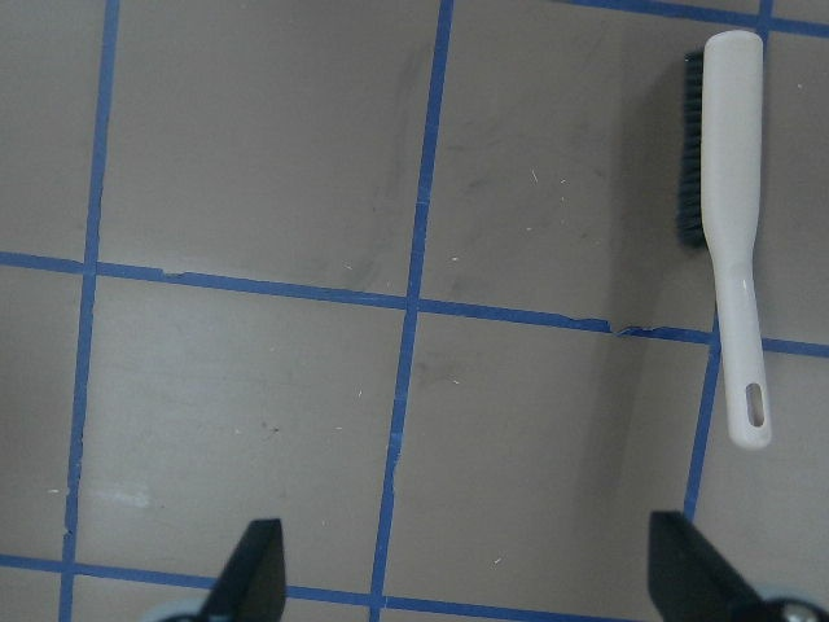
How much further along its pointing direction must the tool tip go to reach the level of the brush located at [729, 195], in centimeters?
~25.6 cm
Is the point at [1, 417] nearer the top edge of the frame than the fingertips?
yes
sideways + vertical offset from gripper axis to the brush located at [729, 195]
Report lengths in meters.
right: 0.195 m, up: 0.111 m
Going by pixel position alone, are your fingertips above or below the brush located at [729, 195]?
below
